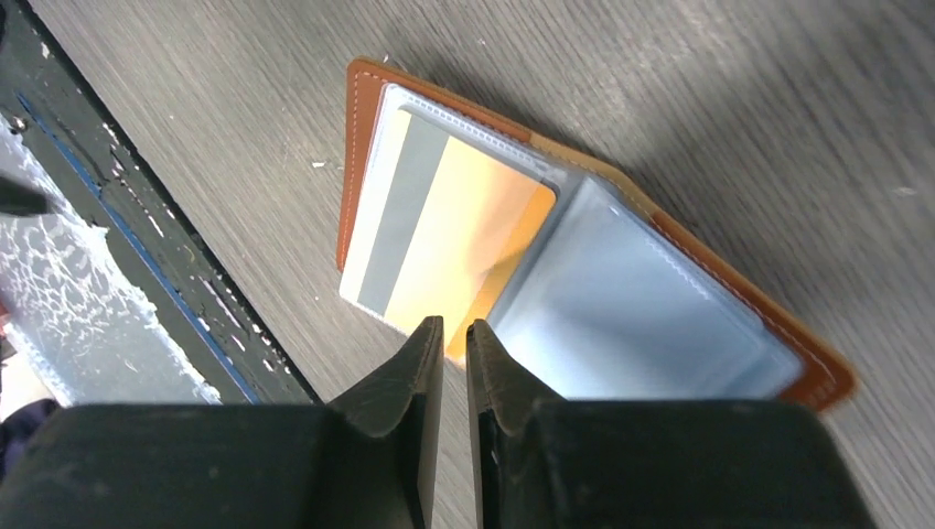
Q: Give me the width of the thin credit card, please. I need it in mm.
A: I'd estimate 58mm.
Q: Of the card holder at <823, 382> and the thin credit card, which is a longer way from the camera?
A: It would be the thin credit card.
